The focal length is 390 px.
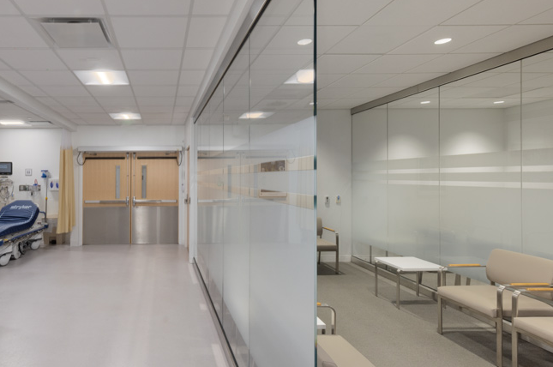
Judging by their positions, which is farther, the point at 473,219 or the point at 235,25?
the point at 473,219

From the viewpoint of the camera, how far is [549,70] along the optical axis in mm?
4181

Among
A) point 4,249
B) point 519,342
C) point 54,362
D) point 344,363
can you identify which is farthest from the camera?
point 4,249

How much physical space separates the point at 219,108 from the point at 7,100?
11.6 ft

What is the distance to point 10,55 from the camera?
342 cm

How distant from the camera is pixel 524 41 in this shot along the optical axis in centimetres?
419

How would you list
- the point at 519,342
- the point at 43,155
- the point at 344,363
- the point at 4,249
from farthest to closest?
the point at 43,155 > the point at 4,249 > the point at 519,342 > the point at 344,363

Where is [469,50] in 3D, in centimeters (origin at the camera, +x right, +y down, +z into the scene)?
(178, -129, 440)

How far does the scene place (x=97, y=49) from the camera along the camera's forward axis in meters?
3.41

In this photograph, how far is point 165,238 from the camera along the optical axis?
9.12 metres

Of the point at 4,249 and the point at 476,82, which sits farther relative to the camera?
the point at 4,249

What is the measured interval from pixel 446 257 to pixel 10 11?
5.42m

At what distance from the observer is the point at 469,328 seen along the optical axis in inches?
183

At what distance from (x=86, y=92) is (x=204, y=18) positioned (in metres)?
2.84

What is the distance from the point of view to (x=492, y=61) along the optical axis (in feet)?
15.6

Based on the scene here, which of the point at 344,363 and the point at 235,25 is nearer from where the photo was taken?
the point at 344,363

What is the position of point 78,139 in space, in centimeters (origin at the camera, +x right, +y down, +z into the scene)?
(-449, -100, 815)

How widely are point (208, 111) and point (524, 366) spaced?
3935mm

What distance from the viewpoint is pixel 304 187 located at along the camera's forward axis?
1.65 meters

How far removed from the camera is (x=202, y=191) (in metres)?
5.64

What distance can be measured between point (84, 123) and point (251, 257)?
261 inches

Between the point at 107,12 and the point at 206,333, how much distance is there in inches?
118

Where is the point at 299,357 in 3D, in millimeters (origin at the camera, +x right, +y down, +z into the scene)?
(78, 755, 1740)
